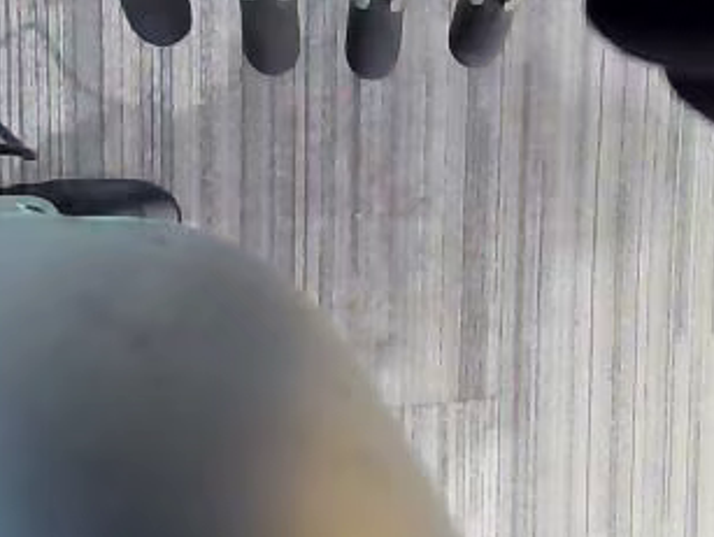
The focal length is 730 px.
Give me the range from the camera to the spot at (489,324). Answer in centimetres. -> 74.7 centimetres
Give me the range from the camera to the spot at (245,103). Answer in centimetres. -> 61.5 centimetres
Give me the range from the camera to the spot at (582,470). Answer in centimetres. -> 82.8 centimetres
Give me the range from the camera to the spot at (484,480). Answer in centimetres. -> 77.9 centimetres
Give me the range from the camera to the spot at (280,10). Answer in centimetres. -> 16.3 centimetres
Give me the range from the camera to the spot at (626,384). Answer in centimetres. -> 83.1 centimetres
